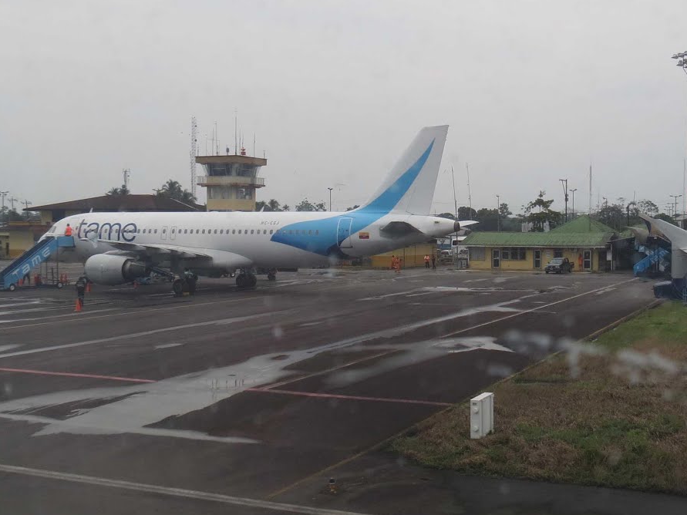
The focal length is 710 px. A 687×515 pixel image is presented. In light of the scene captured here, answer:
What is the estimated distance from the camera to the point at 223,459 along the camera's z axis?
9.11 meters

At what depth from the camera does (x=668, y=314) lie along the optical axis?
22543mm

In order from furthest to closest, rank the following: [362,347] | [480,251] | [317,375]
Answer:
[480,251] → [362,347] → [317,375]

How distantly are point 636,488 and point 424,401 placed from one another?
15.4 ft

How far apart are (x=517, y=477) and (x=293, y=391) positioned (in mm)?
5630

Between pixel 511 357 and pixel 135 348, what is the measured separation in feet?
30.6

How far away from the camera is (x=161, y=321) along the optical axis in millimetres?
23763

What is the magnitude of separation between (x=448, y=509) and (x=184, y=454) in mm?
3782

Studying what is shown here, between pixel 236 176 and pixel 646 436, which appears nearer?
pixel 646 436

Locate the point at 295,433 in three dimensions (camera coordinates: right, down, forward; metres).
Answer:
(-0.69, 2.55, 10.28)

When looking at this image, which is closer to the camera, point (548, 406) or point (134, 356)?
point (548, 406)

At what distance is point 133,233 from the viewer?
122 feet

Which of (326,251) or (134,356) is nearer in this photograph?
(134,356)

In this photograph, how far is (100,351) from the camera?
57.9ft

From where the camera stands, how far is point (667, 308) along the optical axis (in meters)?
24.2

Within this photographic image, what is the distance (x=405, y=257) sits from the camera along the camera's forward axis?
6136cm

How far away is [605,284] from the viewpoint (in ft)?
131

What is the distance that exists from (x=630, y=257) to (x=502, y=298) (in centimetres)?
2360

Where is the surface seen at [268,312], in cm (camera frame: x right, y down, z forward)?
(-272, 201, 2585)

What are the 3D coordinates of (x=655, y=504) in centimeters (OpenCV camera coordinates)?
(321, 255, 726)

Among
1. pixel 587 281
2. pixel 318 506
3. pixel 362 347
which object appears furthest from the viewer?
pixel 587 281

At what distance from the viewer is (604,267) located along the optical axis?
56.1 m

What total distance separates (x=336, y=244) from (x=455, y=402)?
20.0 metres
